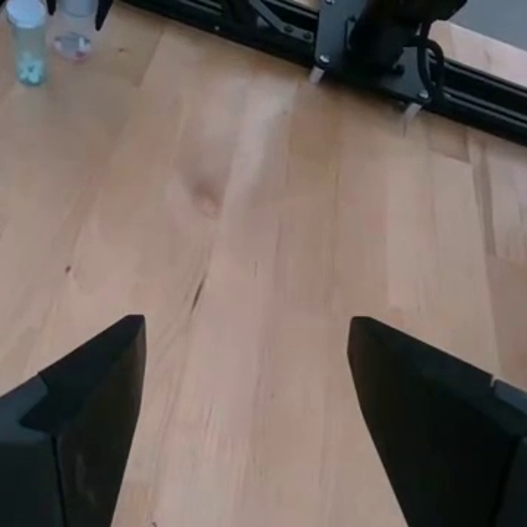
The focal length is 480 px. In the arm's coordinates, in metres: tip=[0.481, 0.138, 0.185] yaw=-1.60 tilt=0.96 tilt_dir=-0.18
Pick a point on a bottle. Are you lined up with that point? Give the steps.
Bottle: pixel (76, 31)
Where the gripper would land, going straight down: (145, 477)
Error right in the image ≈ -0.088 m
Error up in the image ≈ 0.330 m
Image right, in the arm's axes = (cos(yaw), sin(yaw)) = (cos(-1.60), sin(-1.60)) = (-0.029, -1.000)
Image up, in the arm's axes = (-sin(yaw), cos(yaw)) = (1.000, -0.029)
Move = error right × image right + error up × image up = -0.088 × (-0.029, -1.000) + 0.330 × (1.000, -0.029) = (0.333, 0.078) m
Goal = tip + move = (0.481, 0.138) + (0.333, 0.078) = (0.814, 0.216) m
Distance to move = √(0.333² + 0.078²) = 0.342 m
Lined up (within 0.02 m)? 0.342 ≥ 0.02, so no
